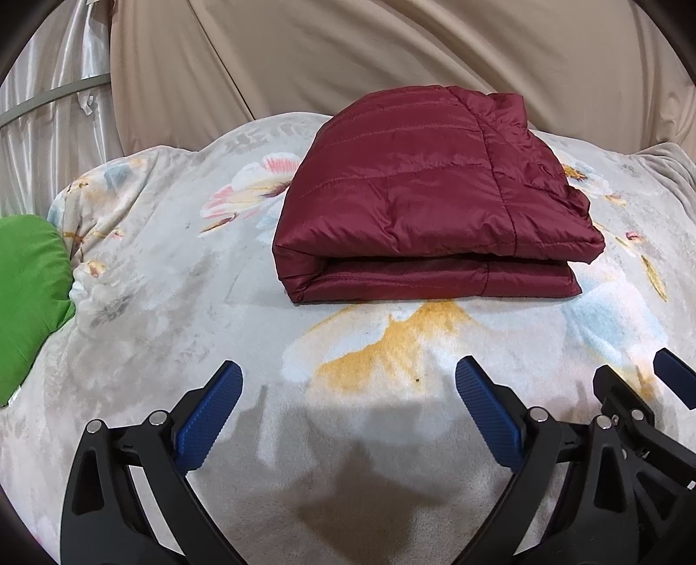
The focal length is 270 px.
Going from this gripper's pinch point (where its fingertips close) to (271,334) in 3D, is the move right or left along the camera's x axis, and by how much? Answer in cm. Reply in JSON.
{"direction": "left", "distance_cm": 5.2}

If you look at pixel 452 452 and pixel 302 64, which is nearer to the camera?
pixel 452 452

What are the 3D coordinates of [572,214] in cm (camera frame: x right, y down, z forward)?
(15.6, -4.7, 13.1)

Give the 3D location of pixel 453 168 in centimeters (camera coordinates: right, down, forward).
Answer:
(7.2, -7.7, 15.8)

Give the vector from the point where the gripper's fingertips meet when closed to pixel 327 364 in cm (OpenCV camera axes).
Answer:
(-1.1, 1.4, 2.4)

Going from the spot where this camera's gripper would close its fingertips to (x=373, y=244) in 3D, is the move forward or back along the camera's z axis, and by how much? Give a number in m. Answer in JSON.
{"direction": "forward", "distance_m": 0.024}

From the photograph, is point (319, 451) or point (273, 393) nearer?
point (319, 451)

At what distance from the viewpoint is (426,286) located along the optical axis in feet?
0.558

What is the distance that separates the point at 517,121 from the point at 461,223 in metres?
0.166

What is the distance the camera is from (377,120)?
0.211 metres

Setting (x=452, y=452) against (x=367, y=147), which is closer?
(x=452, y=452)

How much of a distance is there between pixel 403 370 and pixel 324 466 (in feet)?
0.226

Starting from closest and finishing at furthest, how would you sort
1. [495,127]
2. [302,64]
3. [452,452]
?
1. [452,452]
2. [495,127]
3. [302,64]

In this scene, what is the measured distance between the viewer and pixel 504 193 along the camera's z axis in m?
0.143

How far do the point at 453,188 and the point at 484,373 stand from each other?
112 mm

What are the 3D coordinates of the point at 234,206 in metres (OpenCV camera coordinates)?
(-0.167, -0.115, 0.364)

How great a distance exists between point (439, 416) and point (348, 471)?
53 millimetres

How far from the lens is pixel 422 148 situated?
0.565 ft

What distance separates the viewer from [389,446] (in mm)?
111

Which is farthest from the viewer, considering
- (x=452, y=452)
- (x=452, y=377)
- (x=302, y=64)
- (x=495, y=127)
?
(x=302, y=64)

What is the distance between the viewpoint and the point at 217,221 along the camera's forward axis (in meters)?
0.346

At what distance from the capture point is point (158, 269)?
0.285m

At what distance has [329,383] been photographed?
5.69 inches

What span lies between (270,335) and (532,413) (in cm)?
16.2

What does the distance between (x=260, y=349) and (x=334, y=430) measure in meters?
0.077

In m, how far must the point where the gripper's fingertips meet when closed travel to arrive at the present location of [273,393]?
0.053

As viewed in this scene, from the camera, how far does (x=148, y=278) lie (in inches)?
10.72
